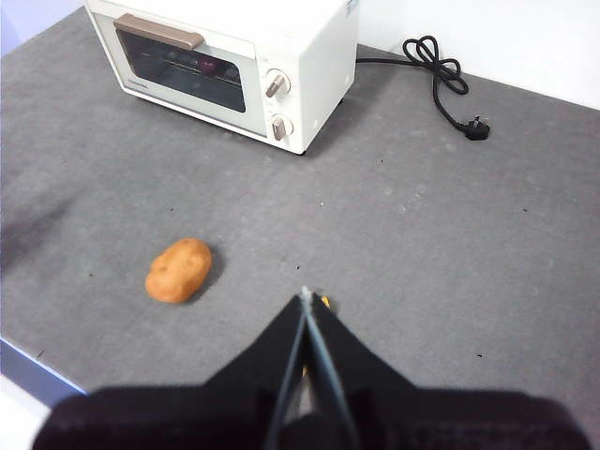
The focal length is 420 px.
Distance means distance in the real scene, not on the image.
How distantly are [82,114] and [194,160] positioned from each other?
0.788 ft

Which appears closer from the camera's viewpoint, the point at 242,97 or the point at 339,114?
the point at 242,97

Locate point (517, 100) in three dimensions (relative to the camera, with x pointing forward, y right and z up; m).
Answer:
(0.773, 0.383, 0.223)

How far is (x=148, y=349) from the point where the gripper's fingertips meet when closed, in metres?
0.44

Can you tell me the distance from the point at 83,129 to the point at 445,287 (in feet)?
2.10

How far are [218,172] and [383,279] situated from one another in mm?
311

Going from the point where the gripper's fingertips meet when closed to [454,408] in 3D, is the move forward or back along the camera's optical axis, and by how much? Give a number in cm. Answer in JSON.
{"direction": "back", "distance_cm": 7.8}

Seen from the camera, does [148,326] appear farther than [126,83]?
No

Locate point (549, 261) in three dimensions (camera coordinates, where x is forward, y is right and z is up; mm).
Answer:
(580, 331, -52)

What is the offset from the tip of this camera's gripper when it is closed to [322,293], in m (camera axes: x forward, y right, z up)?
(0.421, 0.020, -0.067)

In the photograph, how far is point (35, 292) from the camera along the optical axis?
0.55 metres

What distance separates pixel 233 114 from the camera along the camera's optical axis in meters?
0.66

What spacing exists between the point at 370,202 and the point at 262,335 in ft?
1.82

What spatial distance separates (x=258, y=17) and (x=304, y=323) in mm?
540

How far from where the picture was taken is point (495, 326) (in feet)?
1.73

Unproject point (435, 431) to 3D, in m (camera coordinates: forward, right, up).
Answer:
(0.053, 0.016, -0.026)

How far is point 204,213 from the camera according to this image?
629mm

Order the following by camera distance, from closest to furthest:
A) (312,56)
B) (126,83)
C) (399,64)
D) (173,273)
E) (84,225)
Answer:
(173,273) < (312,56) < (84,225) < (126,83) < (399,64)

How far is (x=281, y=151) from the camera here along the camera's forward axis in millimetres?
702

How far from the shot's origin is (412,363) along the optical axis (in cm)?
50.3

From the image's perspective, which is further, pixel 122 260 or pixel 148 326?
pixel 122 260

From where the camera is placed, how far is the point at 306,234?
607mm

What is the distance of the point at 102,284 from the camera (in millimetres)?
561

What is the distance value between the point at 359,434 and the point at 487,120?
77.3cm

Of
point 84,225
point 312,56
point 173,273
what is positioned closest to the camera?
point 173,273

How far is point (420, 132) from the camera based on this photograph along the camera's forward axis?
72.6 cm

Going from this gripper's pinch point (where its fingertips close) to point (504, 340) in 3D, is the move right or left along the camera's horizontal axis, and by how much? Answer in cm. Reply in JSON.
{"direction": "right", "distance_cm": 24.1}
